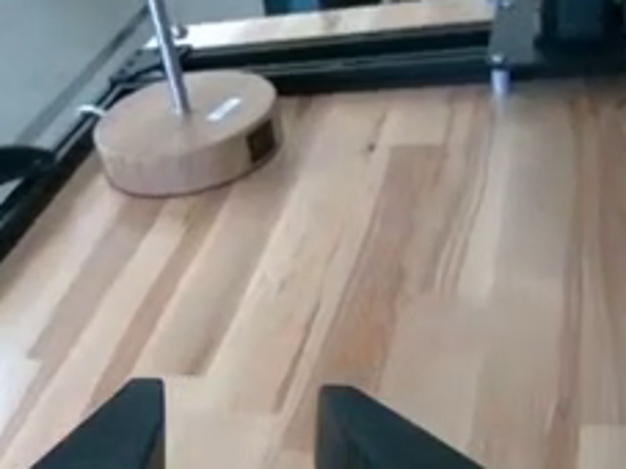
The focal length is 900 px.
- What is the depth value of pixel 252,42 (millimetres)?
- 799 mm
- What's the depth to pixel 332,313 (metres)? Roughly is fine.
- 0.49 m
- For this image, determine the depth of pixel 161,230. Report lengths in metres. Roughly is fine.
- 0.59 m
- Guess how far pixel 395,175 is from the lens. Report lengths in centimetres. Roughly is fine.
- 60 cm
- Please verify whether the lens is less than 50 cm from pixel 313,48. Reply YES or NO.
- NO
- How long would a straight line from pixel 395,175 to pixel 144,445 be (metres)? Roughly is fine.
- 0.53 m
